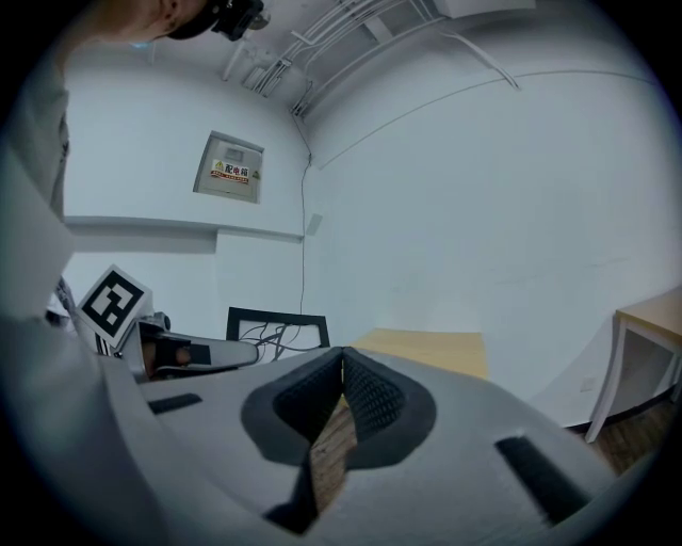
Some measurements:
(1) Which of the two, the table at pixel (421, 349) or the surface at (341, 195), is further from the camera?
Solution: the surface at (341, 195)
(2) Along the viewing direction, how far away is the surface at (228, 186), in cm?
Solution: around 91.0 cm
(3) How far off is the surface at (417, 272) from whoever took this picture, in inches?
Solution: around 32.2 in
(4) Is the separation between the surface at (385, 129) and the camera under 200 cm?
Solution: yes
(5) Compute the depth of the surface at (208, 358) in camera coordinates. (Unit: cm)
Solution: around 11.6 cm
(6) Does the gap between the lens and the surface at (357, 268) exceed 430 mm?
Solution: yes
